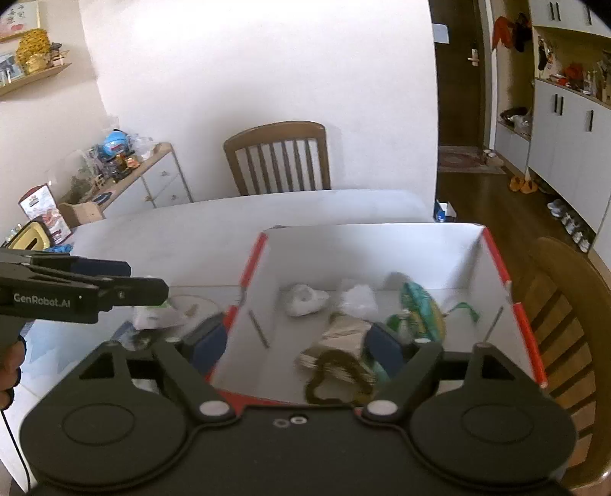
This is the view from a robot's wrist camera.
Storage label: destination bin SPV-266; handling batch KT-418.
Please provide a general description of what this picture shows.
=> The picture shows a black robotic gripper in front of a white table in a home, on which an open box with red edges holds several bags and packets, with wooden chairs, cabinets and a dark door in the surroundings.
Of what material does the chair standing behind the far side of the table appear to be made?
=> The chair appears to be made of wood.
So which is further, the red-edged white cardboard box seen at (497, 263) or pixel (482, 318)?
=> Pixel (482, 318) sits farther back.
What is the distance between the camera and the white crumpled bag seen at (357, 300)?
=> It's roughly 35.0 cm from the lens.
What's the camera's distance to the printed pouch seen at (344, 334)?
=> Around 29.3 cm.
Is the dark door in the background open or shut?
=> The dark door appears to be shut.
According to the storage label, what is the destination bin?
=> SPV-266
